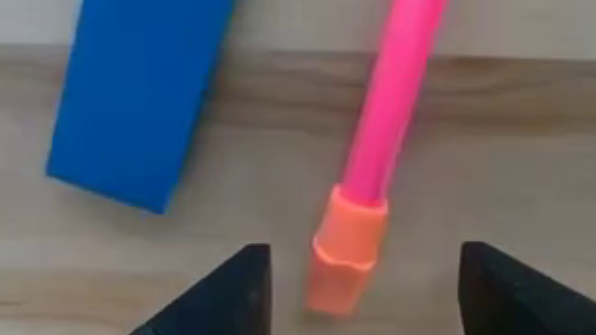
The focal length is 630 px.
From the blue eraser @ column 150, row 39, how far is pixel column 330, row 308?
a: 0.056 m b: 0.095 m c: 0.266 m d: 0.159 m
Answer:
a
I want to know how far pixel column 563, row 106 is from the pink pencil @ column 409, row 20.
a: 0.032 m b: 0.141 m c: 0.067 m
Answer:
a
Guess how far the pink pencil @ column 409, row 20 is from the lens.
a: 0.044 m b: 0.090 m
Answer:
b
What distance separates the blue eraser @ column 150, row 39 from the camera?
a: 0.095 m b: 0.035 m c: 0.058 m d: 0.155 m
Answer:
a
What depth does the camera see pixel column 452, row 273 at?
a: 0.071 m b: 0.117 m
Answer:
b
